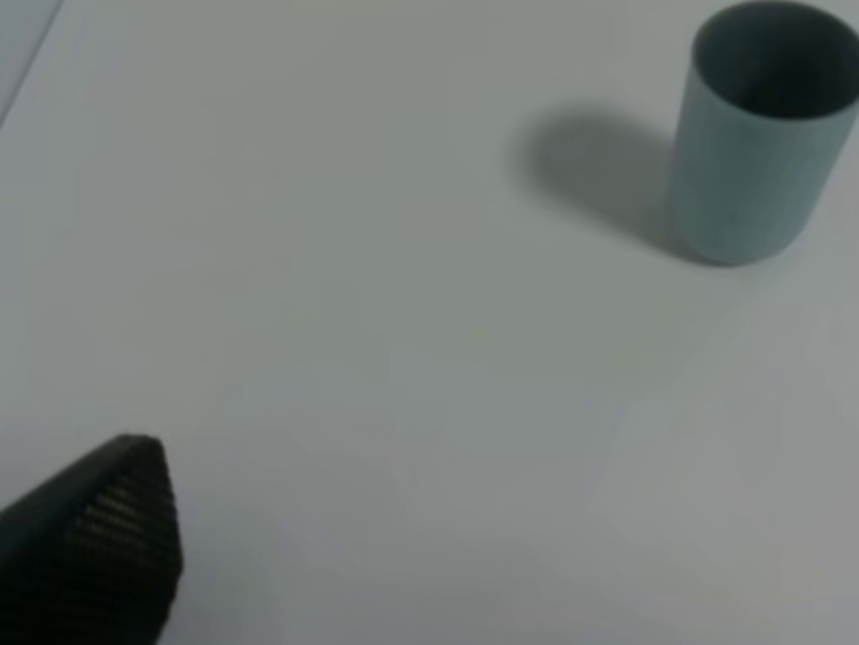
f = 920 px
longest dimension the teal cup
11.2 cm.
